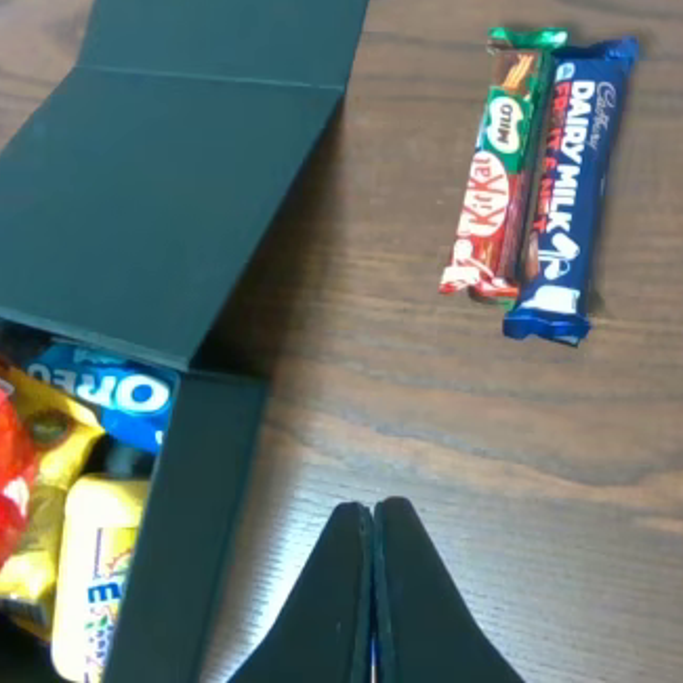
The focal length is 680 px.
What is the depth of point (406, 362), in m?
0.345
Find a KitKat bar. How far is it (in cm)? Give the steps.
Pixel: (484, 255)
Edge pixels: (477, 297), (527, 33)
Apparent span = √((527 - 477)² + (297 - 33)²) = 269 px
Real span ≈ 13.3 cm
Depth = focal length · real span / apparent span = 680 · 13.3 / 269 = 33.6 cm
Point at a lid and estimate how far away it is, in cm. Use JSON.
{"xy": [97, 240], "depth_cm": 34.9}
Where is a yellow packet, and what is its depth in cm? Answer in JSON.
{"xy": [59, 421], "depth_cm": 36.9}
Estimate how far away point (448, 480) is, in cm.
32.9
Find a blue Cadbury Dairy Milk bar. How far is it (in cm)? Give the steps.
Pixel: (591, 70)
Edge pixels: (544, 336), (595, 44)
Apparent span = √((595 - 544)² + (336 - 44)²) = 296 px
Real span ≈ 14.0 cm
Depth = focal length · real span / apparent span = 680 · 14.0 / 296 = 32.2 cm
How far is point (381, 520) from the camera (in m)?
0.085
